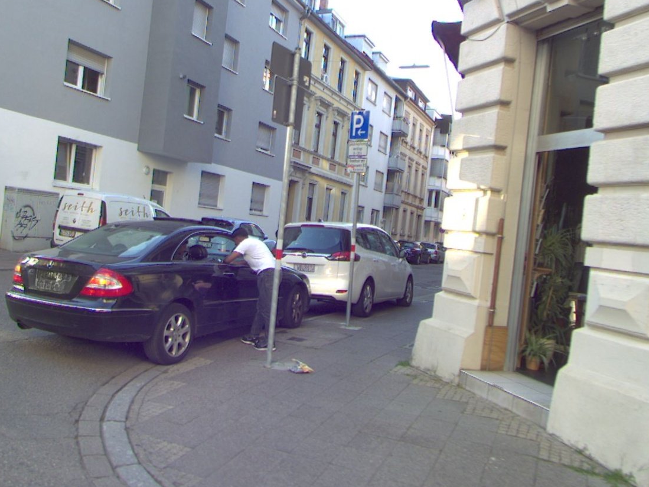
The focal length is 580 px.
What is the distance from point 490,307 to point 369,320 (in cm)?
448

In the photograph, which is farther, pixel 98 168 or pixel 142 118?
pixel 142 118

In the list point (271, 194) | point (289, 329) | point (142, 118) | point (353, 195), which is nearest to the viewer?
point (289, 329)

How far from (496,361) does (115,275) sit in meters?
3.78

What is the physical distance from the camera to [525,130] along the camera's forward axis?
591 cm

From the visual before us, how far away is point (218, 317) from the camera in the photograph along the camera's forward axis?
662 centimetres

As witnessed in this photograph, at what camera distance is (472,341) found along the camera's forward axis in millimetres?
5826

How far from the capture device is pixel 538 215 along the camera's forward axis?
6.19 m

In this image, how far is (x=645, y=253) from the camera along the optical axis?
4.38 meters

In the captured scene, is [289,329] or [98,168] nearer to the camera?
[289,329]

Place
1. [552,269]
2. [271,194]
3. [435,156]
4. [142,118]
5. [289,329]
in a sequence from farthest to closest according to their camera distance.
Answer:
[435,156]
[271,194]
[142,118]
[289,329]
[552,269]

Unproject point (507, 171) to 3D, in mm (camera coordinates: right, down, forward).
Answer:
(1755, -673, 5868)

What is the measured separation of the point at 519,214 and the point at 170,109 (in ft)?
47.6

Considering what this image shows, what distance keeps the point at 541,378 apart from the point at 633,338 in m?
1.79

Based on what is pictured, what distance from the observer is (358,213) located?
4067cm

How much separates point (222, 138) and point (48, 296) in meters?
18.9

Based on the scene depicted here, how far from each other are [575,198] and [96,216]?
961 centimetres

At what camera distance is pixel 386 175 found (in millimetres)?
44440

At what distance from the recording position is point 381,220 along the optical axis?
145 ft

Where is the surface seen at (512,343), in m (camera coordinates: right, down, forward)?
(1.83, 0.94, 6.01)

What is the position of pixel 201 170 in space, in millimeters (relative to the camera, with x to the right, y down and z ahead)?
(-4756, -2687, 21912)

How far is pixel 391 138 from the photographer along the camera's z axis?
44480mm

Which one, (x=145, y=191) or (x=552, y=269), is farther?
(x=145, y=191)
